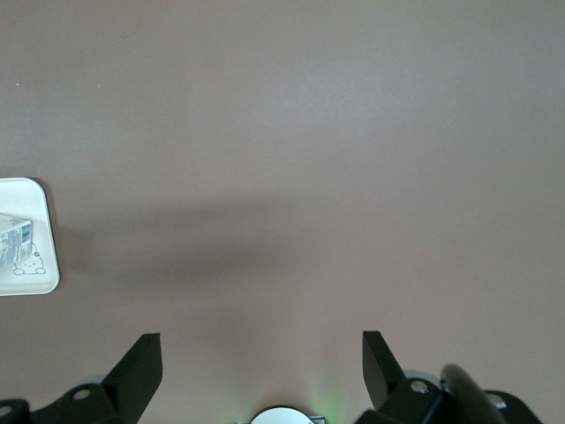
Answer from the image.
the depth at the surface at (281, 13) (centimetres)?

55 cm

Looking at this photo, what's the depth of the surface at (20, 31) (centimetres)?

56 cm

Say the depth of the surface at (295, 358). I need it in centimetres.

68 cm

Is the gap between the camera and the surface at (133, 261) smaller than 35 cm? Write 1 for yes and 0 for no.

0

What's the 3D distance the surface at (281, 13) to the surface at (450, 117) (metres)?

0.34 m

